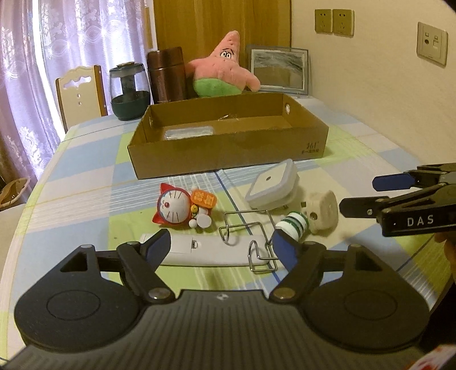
- Could you figure out which of the cardboard box and the green-striped cap is farther away?
- the cardboard box
- narrower than 40 millimetres, the square white case? Answer yes or no.
- no
- Compute the norm of the vector from the checked table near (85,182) to the cardboard box near (228,153).
- approx. 264 millimetres
- whats closer to the camera the checked table or the white remote
- the white remote
